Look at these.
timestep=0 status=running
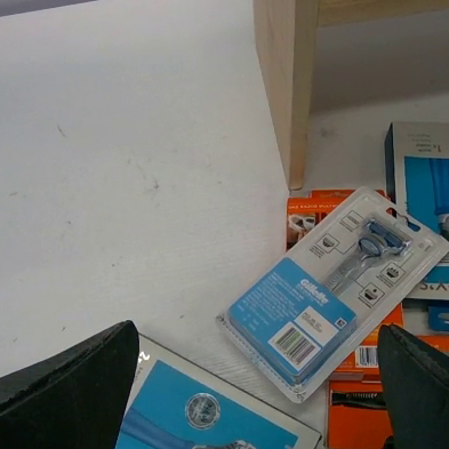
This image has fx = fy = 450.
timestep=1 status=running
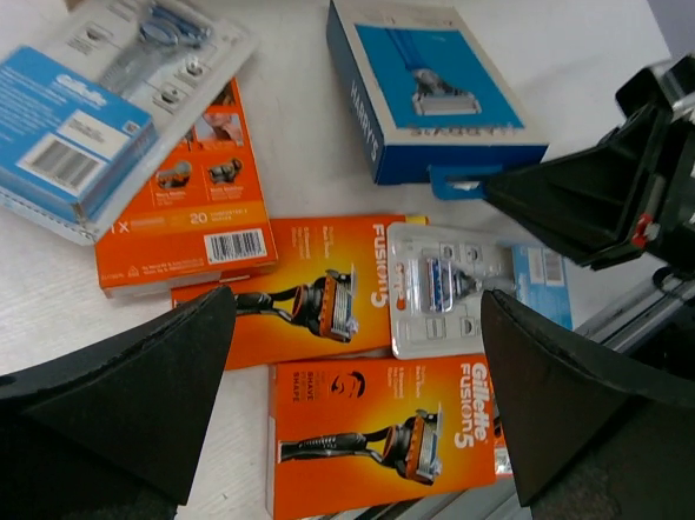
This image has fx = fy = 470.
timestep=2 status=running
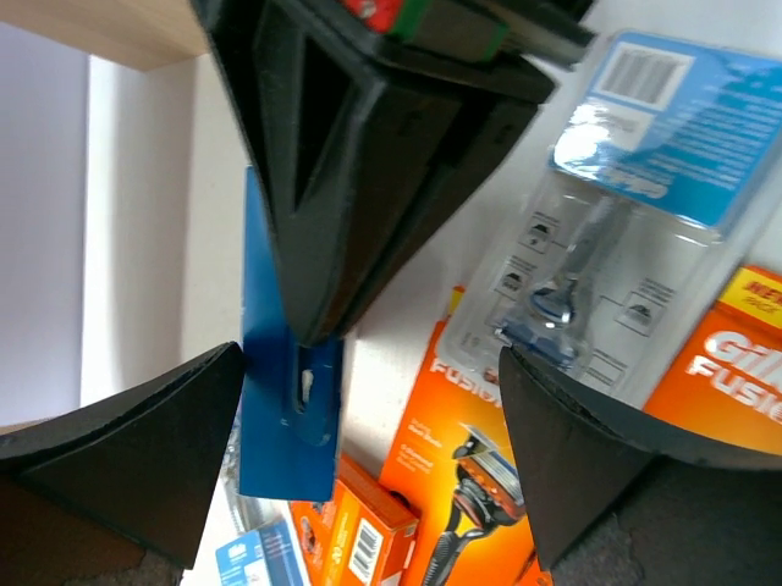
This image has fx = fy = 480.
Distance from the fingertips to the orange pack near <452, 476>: 16.2cm.
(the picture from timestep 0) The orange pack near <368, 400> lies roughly 25.4cm from the fingertips.
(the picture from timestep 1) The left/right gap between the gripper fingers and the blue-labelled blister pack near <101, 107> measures 15.1cm to the left.
